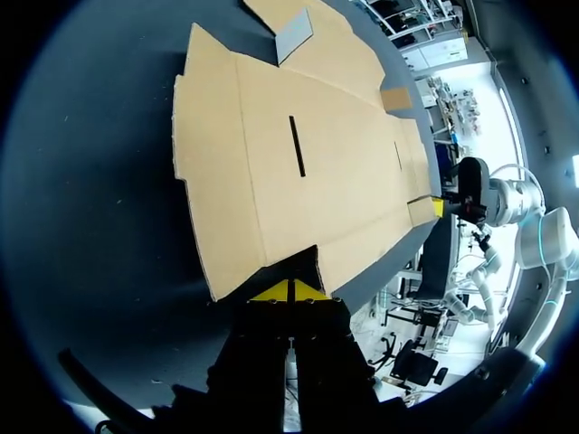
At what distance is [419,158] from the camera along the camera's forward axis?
10.14 inches

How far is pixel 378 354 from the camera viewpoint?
1990 mm

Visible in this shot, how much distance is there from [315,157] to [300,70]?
8.0cm

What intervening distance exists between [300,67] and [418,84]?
400.1 cm

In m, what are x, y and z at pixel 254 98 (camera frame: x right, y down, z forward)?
(-0.022, -0.070, 0.100)

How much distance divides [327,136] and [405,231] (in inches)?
7.12

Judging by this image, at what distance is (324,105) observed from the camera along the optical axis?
140mm

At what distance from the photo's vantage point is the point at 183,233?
0.264 ft

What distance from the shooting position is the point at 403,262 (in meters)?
0.24

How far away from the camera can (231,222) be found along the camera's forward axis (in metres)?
0.08

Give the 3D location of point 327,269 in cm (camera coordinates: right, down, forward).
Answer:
(2.6, 4.1, 13.1)

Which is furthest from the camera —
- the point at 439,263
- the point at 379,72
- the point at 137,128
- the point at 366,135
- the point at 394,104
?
the point at 439,263

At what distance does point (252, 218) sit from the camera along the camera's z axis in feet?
0.32

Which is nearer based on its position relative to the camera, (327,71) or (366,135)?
(327,71)

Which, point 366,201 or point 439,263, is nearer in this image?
point 366,201

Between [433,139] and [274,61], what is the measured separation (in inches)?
172.48

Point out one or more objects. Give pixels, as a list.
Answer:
- small grey flat plate (294, 37)

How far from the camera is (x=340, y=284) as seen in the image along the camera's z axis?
0.456ft
